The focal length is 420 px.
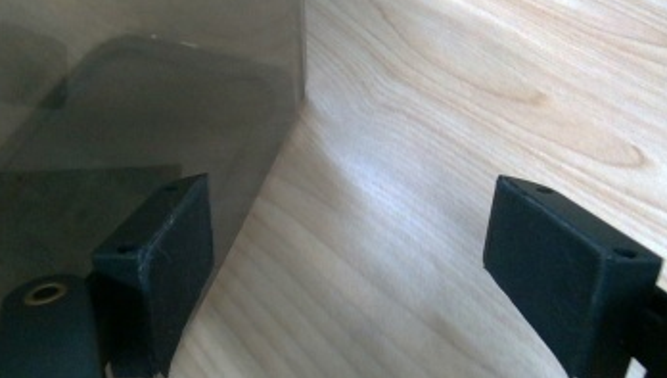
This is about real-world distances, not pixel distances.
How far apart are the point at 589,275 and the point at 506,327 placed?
0.220 ft

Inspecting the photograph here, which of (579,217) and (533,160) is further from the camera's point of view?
(533,160)

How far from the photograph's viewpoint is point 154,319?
68 millimetres

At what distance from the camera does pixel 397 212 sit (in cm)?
15.4

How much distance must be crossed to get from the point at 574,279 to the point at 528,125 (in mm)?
106

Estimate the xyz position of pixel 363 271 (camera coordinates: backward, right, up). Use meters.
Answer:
(-0.144, 0.010, -0.028)

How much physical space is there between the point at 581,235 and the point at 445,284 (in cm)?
6.9

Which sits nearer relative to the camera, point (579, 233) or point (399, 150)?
point (579, 233)

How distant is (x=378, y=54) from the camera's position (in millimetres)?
193

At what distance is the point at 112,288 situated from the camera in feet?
0.21

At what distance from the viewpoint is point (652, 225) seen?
0.15 meters

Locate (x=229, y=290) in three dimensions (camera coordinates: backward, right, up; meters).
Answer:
(-0.143, -0.036, -0.035)

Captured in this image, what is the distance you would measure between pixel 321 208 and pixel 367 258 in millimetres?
26

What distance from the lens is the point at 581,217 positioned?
0.268 ft

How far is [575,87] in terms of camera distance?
177 mm

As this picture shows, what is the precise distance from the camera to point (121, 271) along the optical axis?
6.4cm

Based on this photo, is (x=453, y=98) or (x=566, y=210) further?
(x=453, y=98)
